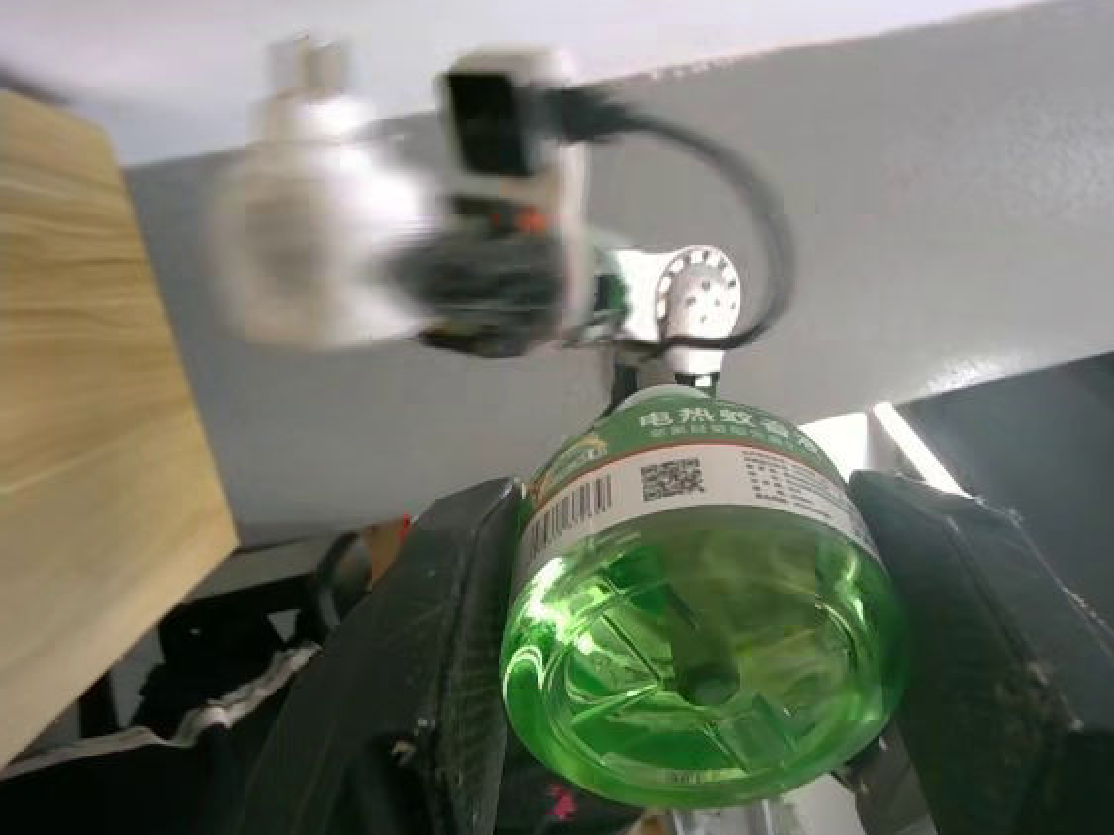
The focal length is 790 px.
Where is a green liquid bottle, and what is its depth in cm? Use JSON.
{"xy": [701, 642], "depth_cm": 7.8}
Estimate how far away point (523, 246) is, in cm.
27.0
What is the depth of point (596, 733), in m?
0.086
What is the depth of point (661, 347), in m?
0.418
